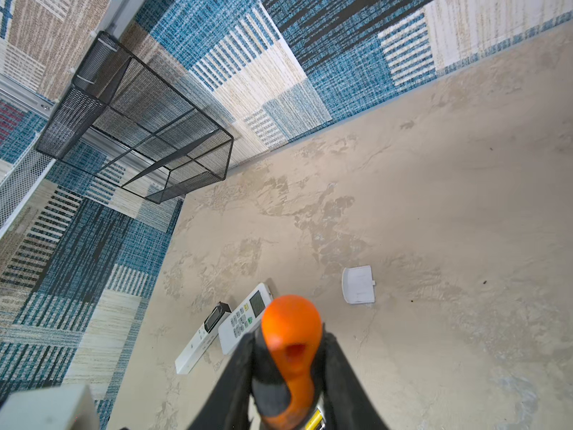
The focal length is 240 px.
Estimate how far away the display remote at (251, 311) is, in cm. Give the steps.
Real span ≈ 13.5 cm
Opposite edges: (220, 343), (270, 292)
Apparent span = √((270 - 220)² + (343 - 292)²) = 71 px
Distance = focal length · real span / apparent span = 240 · 13.5 / 71 = 45.6 cm
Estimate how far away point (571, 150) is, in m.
0.276
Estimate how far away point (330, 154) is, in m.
0.507
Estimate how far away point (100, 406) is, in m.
0.648
